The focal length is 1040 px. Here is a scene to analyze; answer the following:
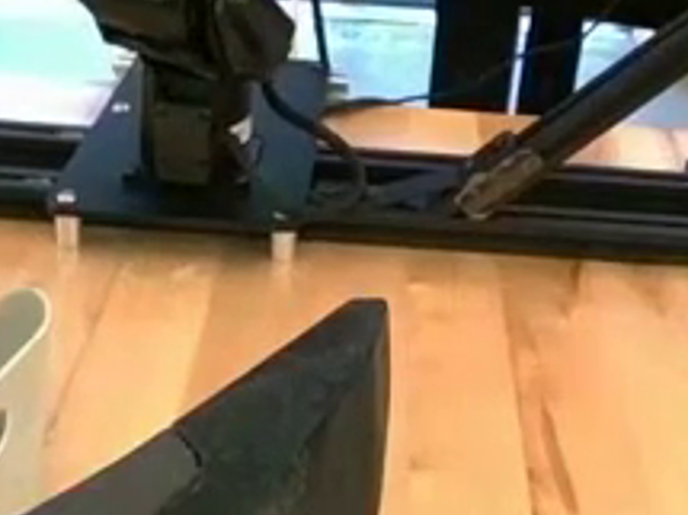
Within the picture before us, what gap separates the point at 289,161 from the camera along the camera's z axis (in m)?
0.567

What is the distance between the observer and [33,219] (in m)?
0.549

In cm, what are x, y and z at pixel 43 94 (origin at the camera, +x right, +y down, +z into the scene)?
(-18.0, -10.0, 64.9)

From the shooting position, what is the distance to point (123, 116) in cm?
59.0

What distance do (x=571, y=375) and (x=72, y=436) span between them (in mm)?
211

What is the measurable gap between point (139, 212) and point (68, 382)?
0.105m

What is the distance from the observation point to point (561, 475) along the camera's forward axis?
0.414m

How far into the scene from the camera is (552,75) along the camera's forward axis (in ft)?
2.905

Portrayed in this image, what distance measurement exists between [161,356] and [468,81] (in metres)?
0.518

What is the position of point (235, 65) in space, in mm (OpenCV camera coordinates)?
(-50, -92, 497)

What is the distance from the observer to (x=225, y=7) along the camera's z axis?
477 mm

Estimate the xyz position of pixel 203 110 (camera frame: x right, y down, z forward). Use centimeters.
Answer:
(-6.7, -7.3, 51.8)

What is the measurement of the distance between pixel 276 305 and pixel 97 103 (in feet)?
0.706

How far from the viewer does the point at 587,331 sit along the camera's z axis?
0.495 metres

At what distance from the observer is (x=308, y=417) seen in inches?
3.13

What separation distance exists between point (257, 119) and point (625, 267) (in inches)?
8.80

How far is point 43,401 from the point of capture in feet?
1.187
